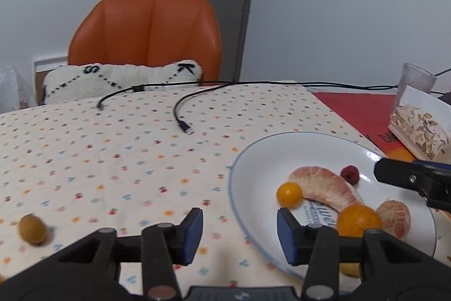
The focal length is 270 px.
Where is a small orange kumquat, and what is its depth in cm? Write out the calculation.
Pixel: (289, 194)
Opposite edges: (285, 182), (293, 208)
Size in pixels = √((293 − 285)² + (208 − 182)²) = 27 px
Physical size ≈ 2.6 cm
Depth = focal length × physical size ÷ size in pixels = 270 × 2.6 ÷ 27 = 26.0 cm
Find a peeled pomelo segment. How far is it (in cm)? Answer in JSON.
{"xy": [324, 189], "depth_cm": 26.1}
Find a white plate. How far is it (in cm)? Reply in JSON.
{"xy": [317, 140], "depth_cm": 31.1}
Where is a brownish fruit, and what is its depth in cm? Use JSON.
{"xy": [33, 229], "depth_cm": 16.6}
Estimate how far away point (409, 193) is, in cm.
25.2
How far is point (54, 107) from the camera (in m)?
0.365
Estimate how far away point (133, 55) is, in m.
0.754
